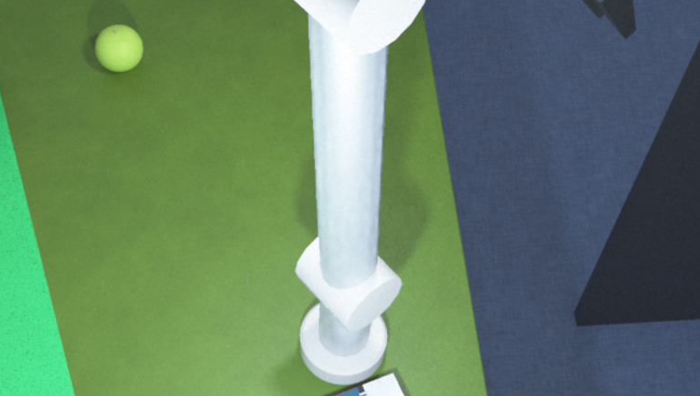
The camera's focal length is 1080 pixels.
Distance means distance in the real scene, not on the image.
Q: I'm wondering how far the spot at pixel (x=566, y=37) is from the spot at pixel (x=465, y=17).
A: 0.9 feet
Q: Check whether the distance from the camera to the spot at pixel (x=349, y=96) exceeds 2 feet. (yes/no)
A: Yes
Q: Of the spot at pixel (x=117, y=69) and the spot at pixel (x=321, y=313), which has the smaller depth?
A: The spot at pixel (x=321, y=313)
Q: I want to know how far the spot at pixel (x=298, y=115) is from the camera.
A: 5.0 feet
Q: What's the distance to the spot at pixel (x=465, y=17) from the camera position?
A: 9.5 feet
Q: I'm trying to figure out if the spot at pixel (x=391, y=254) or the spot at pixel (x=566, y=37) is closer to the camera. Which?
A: The spot at pixel (x=391, y=254)
